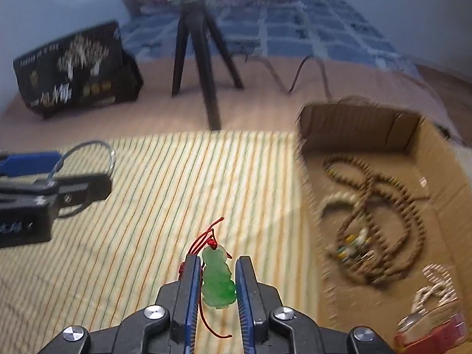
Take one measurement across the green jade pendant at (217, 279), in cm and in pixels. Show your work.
Real size ≈ 2.9 cm
Endpoints: (214, 249), (220, 308)
Size in pixels = √((220 - 214)² + (308 - 249)²) = 59 px
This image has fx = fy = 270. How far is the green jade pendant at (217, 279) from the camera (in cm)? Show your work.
Depth = focal length · real size / size in pixels = 270 · 2.9 / 59 = 13.3 cm
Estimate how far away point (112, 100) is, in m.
0.410
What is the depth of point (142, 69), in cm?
50.4
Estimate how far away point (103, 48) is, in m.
0.351
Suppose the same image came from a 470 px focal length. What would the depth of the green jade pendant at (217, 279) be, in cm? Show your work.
Depth = focal length · real size / size in pixels = 470 · 2.9 / 59 = 23.1 cm
